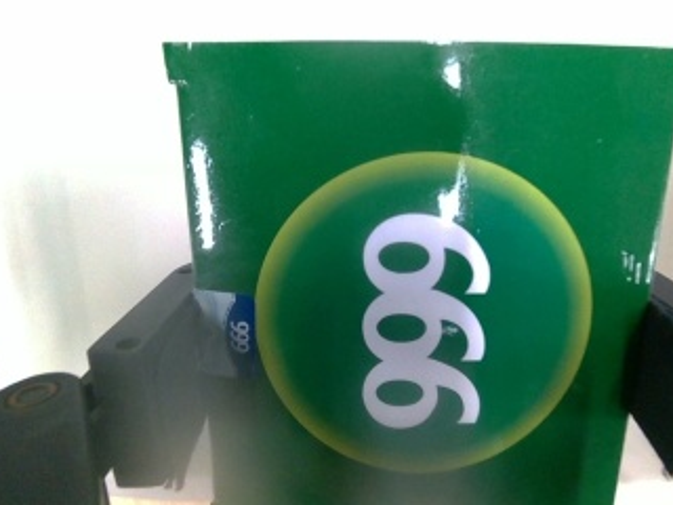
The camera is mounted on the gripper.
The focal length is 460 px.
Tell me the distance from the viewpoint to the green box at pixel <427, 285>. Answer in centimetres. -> 7.3
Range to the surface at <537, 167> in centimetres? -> 6.8
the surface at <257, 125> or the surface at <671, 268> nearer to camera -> surface at <257, 125>
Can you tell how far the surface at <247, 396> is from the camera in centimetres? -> 8.2
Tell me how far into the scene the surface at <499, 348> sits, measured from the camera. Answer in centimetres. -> 7.4
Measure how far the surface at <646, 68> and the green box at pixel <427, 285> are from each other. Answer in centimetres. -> 4.5
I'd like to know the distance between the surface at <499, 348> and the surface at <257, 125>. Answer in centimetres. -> 5.3
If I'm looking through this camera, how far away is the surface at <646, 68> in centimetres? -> 6.3
